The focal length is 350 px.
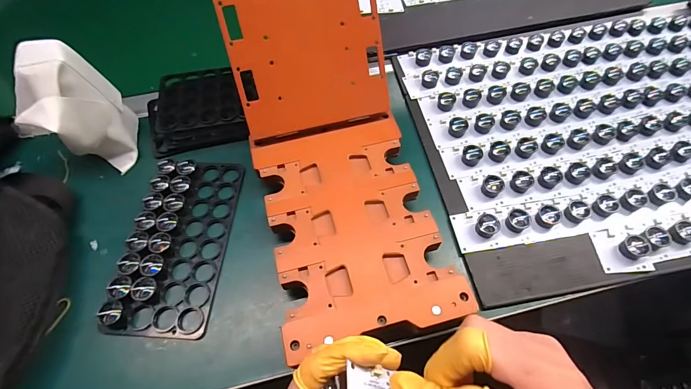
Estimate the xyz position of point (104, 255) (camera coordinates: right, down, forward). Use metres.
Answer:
(-0.257, 0.065, 0.375)

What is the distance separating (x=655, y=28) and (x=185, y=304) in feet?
2.426

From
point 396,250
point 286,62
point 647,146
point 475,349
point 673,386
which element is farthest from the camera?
point 673,386

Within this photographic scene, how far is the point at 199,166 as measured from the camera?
1.382 ft

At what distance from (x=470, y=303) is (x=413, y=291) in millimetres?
50

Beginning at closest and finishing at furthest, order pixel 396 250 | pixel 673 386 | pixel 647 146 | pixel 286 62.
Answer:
pixel 396 250, pixel 286 62, pixel 647 146, pixel 673 386

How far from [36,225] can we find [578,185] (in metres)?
0.585

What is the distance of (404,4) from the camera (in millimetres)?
561

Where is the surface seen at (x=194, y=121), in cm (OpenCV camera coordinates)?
(-18.7, -9.0, 43.6)

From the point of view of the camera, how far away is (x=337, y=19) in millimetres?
364

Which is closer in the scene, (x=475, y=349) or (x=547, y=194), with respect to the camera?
(x=475, y=349)

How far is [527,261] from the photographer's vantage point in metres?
0.360

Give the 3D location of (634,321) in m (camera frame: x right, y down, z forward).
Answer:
(0.785, 0.347, 0.956)

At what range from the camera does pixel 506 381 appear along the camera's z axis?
17.2 cm

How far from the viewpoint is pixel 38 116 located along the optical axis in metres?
0.349

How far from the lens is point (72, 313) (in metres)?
0.338

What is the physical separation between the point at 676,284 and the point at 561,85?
72.1 centimetres

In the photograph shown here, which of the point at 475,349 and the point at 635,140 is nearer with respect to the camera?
the point at 475,349

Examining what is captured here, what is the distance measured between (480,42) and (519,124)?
0.151 metres

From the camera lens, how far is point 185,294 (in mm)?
348

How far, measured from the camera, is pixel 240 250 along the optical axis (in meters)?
0.375

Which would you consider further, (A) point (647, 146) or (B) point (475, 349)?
(A) point (647, 146)

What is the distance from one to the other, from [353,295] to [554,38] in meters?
0.474
